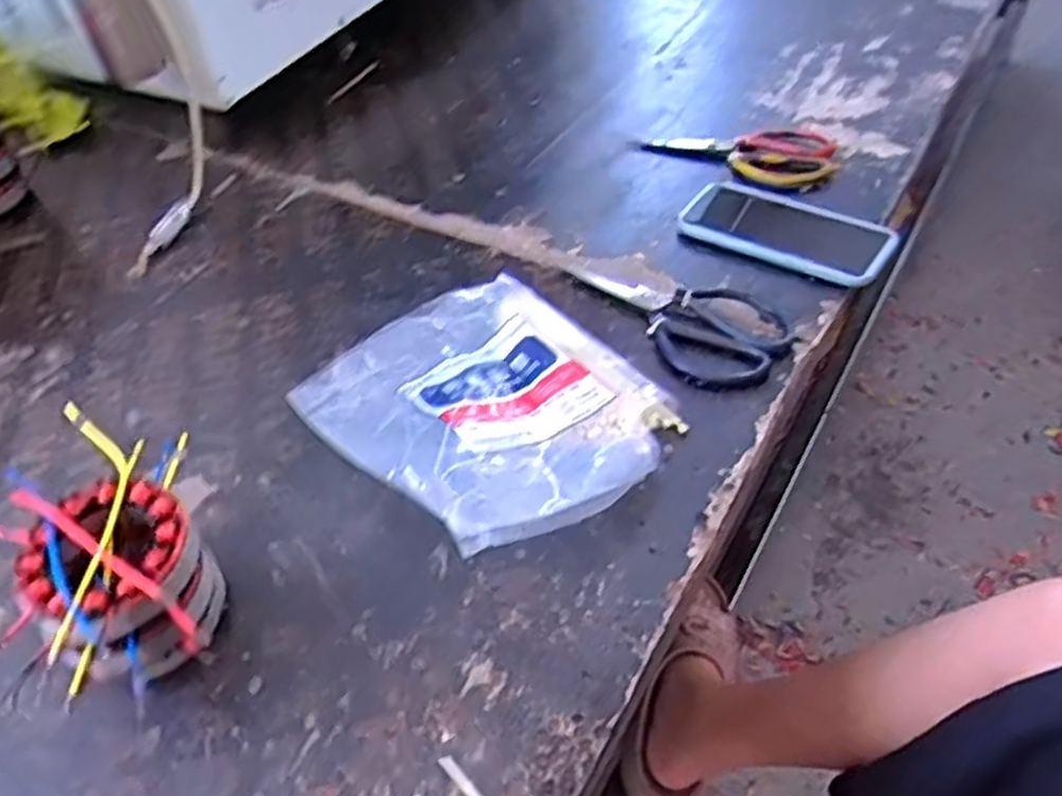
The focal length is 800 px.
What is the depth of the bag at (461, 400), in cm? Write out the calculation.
Opposite edges: (379, 328), (603, 512)
Physical size ≈ 20.4 cm
Size in the image = sqrt((603 - 379)^2 + (512 - 328)^2) = 290 px
Depth = focal length * physical size / size in the image = 800 * 20.4 / 290 = 56.3 cm
